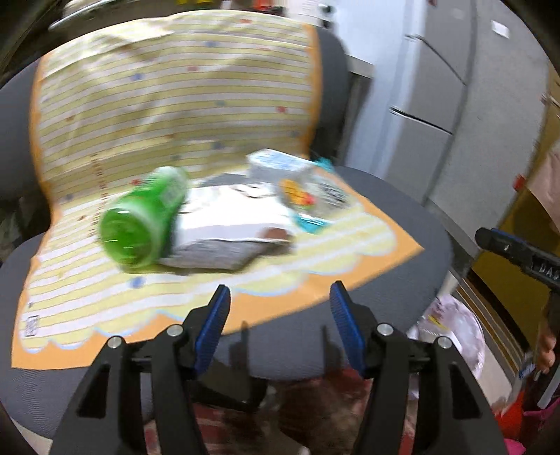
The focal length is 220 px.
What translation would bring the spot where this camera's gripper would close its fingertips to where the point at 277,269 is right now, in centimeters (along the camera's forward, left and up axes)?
(8.4, 0.2, 0.2)

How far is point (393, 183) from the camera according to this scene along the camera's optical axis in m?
0.675

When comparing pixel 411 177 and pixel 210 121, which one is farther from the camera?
pixel 411 177

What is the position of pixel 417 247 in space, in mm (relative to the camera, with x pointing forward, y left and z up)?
(267, -200, -16)

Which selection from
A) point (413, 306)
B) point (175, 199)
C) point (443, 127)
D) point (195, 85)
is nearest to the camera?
point (413, 306)

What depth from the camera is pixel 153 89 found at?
0.799ft

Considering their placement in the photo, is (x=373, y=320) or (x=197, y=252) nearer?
(x=373, y=320)

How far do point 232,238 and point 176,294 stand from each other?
74mm

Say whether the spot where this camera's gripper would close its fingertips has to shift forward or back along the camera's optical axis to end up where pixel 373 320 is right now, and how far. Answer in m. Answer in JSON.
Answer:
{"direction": "back", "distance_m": 0.048}

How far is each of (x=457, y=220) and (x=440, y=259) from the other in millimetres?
921

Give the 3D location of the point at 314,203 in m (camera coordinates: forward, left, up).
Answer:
(0.306, -0.051, 0.047)

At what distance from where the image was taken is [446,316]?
1.407 feet

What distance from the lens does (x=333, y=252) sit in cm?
24.7

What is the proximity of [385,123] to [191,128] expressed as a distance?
559 millimetres

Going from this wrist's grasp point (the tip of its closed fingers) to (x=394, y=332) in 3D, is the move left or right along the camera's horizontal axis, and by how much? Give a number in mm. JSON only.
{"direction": "right", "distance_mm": 45}

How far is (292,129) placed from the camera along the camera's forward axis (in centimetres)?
41.1

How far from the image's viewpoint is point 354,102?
22.02 inches

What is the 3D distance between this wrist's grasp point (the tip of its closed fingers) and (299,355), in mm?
67

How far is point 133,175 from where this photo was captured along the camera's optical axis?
318 mm

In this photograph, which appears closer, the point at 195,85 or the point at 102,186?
the point at 195,85

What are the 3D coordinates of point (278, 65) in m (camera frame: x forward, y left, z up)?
(0.316, 0.002, 0.324)

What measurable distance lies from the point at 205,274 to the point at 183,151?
0.843 ft

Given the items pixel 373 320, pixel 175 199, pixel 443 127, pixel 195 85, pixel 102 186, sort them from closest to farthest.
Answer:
pixel 373 320, pixel 175 199, pixel 195 85, pixel 102 186, pixel 443 127

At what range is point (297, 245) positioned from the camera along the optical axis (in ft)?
0.819

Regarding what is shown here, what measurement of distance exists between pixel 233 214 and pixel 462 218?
115.8 cm

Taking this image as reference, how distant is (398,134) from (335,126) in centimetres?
23.7

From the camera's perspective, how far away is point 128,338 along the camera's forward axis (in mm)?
132
